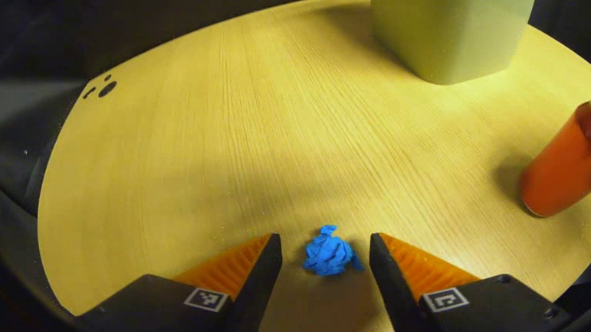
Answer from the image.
the point at <134, 197> depth from viewpoint = 22.7 cm
the point at <508, 128> depth from viewpoint = 18.7 cm
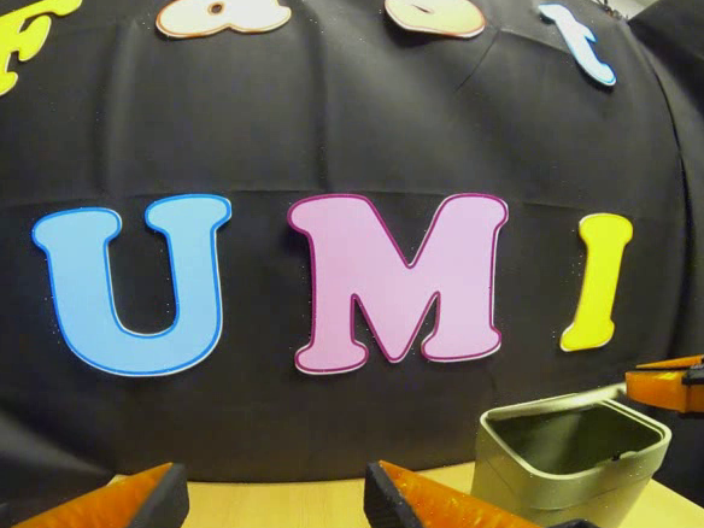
the point at <487, 450> depth from viewpoint = 38.2 cm
the point at <201, 398> depth from viewpoint = 53.9 cm
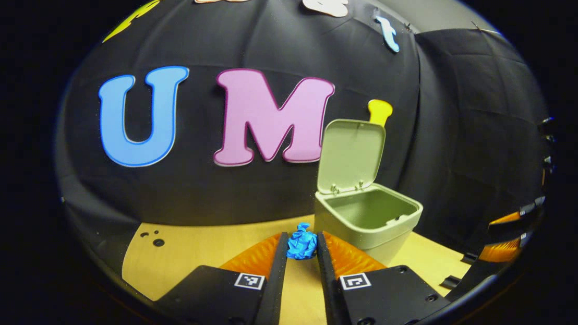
the point at <211, 172> depth from viewpoint = 44.0 cm
the point at <324, 75> depth from viewpoint = 44.2 cm
